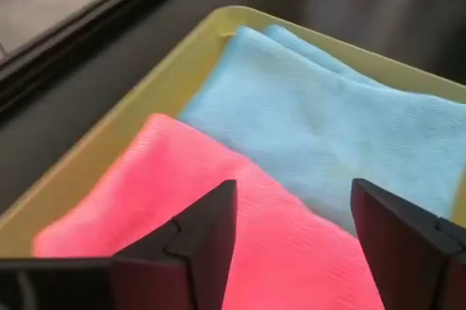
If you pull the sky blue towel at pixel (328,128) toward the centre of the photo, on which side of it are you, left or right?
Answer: left
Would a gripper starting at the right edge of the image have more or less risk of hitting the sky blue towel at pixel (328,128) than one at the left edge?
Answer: more
